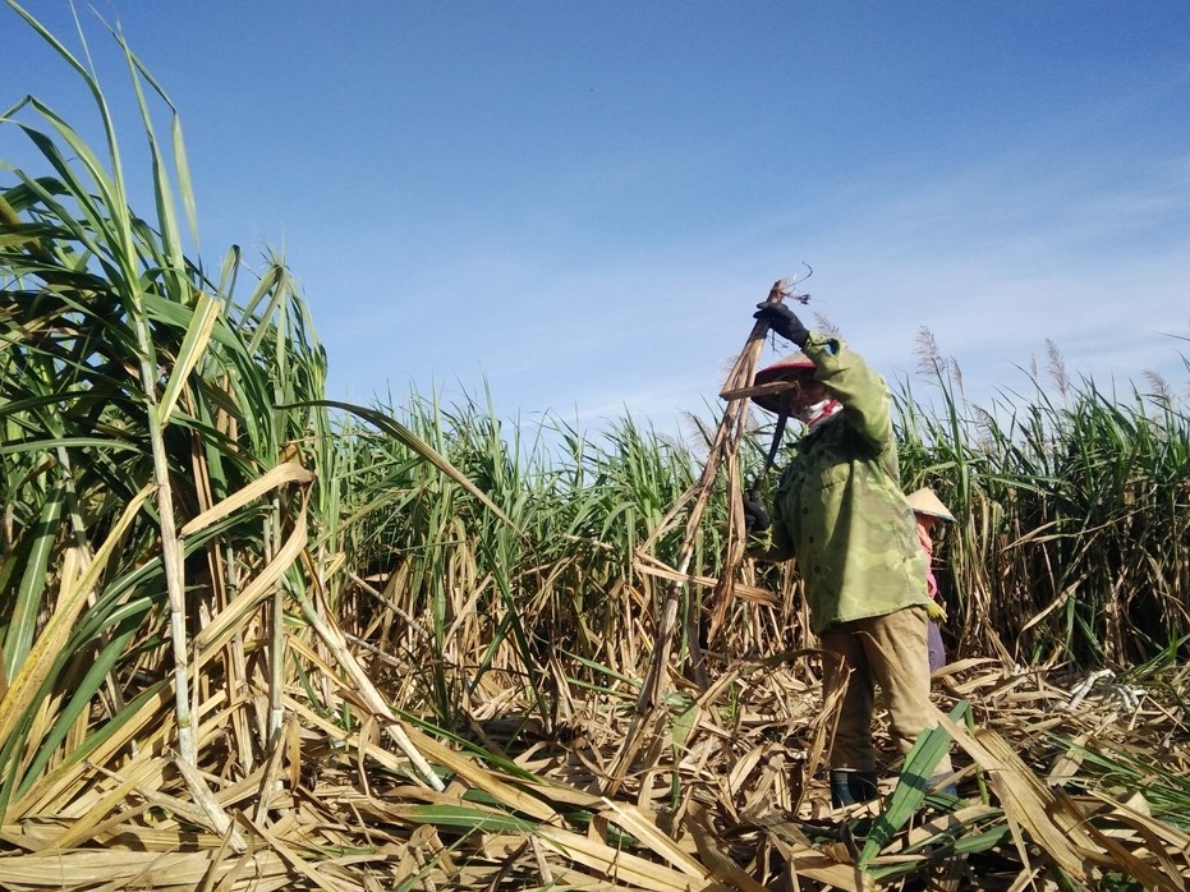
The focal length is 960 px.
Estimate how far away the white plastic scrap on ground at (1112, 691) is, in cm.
408.6
